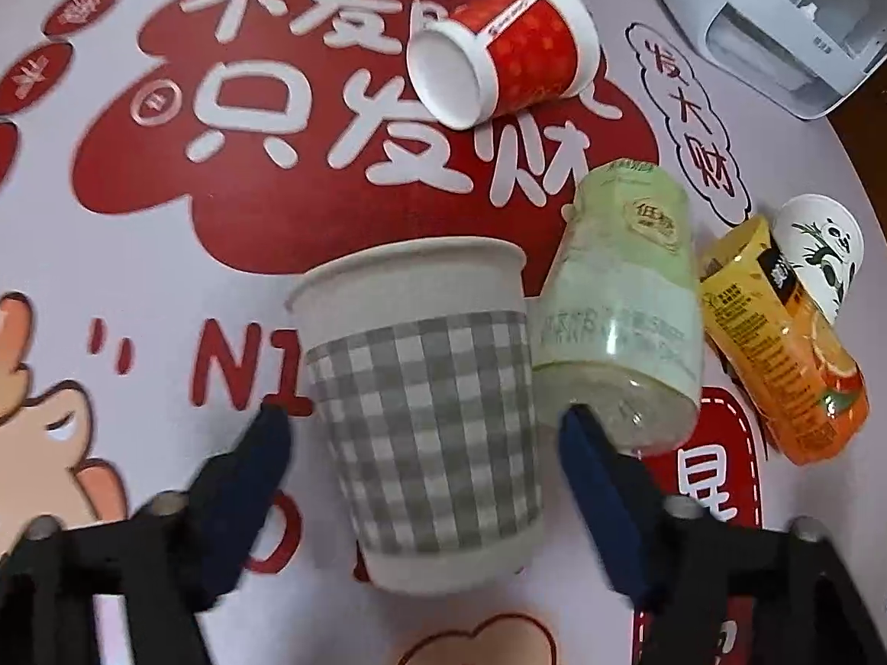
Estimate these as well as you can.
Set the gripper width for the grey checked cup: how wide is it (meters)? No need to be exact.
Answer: about 0.05 m
